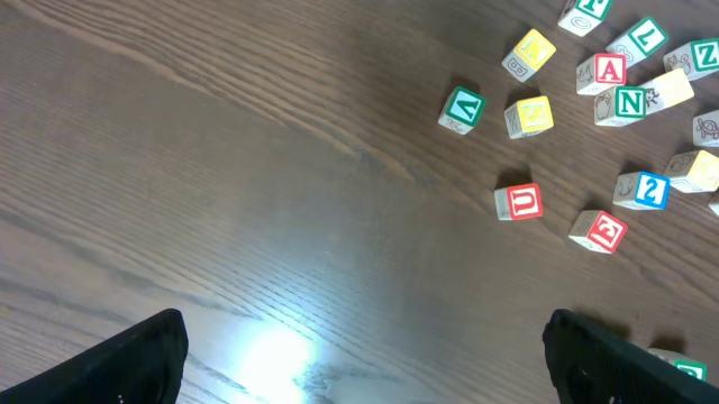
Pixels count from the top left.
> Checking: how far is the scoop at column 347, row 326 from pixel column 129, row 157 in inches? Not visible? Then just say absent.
absent
> What's the camera's distance to the scale at column 438, row 126 in inches? Not visible? Then just say absent.
absent
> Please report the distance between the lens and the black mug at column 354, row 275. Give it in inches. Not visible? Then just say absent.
absent
> Can the camera see the green cube right now?
Yep.
> At what distance from the camera does the yellow cube at column 529, row 115 appear in inches? Not visible? Then just say absent.
13.1 inches.
